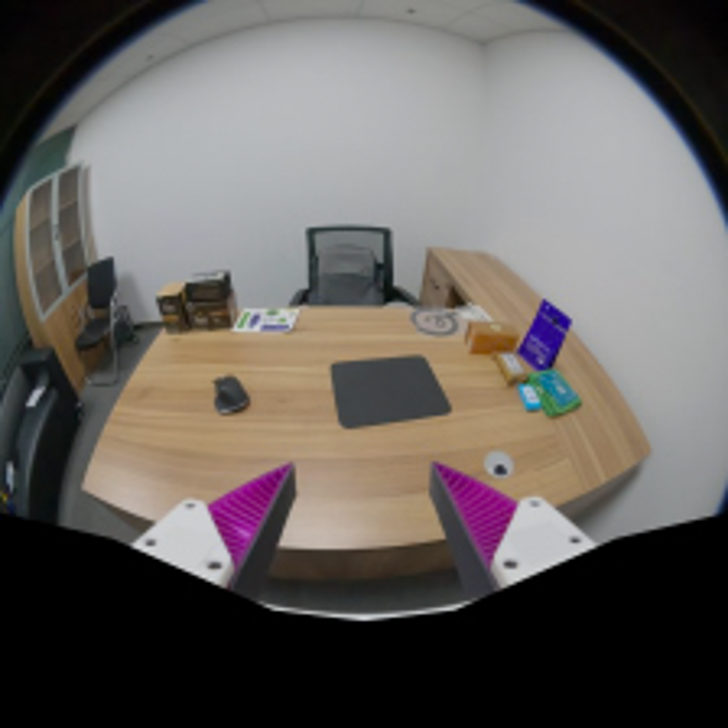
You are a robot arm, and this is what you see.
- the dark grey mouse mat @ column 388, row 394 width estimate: 24.5 cm.
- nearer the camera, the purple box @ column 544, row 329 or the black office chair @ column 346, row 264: The purple box.
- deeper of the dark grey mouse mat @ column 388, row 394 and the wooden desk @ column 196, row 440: The dark grey mouse mat.
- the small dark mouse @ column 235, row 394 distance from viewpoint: 57.8 cm.
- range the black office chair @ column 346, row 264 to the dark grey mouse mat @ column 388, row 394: 79.8 cm.
